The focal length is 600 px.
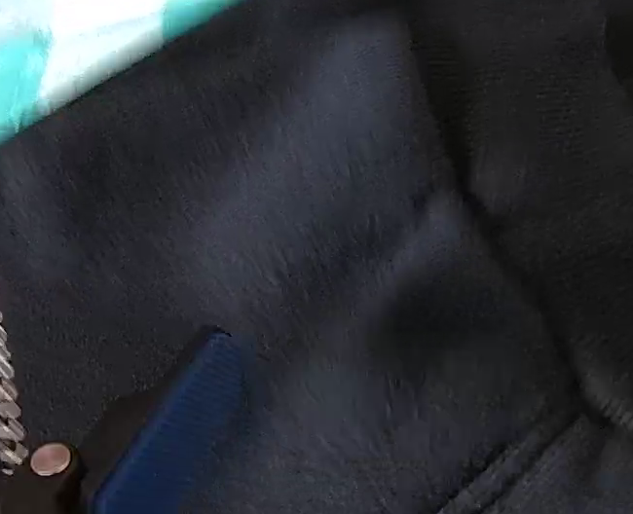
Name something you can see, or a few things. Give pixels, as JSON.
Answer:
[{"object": "pants", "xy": [491, 254]}]

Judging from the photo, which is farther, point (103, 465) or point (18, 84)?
point (18, 84)

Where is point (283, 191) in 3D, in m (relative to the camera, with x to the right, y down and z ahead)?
(-0.008, -0.016, 0.145)

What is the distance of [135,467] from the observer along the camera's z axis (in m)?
0.078

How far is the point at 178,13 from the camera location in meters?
0.242

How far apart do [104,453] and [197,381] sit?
2.3 cm

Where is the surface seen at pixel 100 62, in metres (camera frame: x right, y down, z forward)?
(-0.096, -0.077, 0.237)

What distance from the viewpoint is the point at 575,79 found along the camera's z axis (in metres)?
0.146

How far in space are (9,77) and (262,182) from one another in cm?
17.5

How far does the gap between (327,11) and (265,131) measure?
0.066 meters

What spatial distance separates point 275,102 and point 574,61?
0.273ft

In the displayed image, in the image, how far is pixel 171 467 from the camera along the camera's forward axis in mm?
87

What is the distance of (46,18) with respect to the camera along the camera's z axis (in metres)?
0.260

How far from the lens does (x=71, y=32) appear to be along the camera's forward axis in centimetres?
25.0

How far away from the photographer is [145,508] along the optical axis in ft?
0.256

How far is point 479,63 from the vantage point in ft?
0.488

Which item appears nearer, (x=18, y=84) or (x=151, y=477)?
(x=151, y=477)
